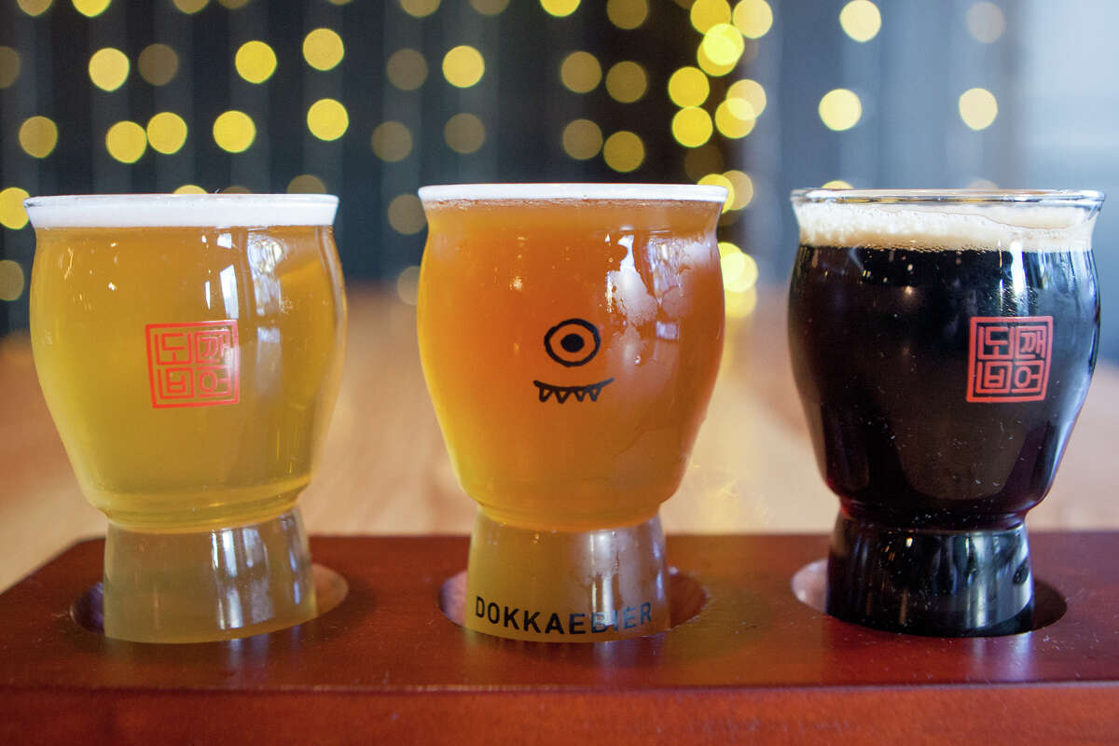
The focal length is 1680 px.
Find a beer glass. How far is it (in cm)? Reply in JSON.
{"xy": [569, 389], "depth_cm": 32.4}
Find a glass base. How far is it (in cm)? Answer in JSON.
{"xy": [207, 582], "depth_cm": 34.6}
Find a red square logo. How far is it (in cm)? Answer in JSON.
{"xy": [194, 364], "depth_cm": 32.8}
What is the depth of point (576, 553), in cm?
34.3
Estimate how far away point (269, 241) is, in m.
0.335
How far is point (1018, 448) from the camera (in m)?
0.335
